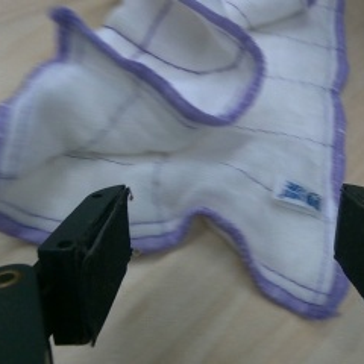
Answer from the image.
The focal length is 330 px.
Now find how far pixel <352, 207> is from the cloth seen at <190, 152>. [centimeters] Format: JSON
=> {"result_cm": 9.4}
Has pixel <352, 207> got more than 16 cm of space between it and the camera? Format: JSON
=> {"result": false}
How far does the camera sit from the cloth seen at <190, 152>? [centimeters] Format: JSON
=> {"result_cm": 16.7}
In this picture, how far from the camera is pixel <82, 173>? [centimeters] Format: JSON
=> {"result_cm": 15.6}
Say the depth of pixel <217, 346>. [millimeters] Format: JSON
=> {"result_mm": 120}
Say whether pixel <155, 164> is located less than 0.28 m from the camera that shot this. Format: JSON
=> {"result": true}
